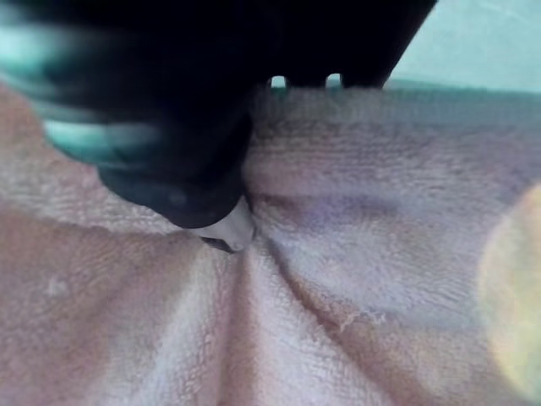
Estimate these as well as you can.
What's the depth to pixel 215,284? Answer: Approximately 94mm.
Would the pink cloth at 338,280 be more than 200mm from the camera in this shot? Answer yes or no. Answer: No.
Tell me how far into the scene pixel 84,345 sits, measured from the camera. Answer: Its depth is about 90mm.
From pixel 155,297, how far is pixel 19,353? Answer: Roughly 52mm in a straight line.
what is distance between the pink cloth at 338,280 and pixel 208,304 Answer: 49mm
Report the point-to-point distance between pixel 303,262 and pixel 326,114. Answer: Around 53mm, point to point.
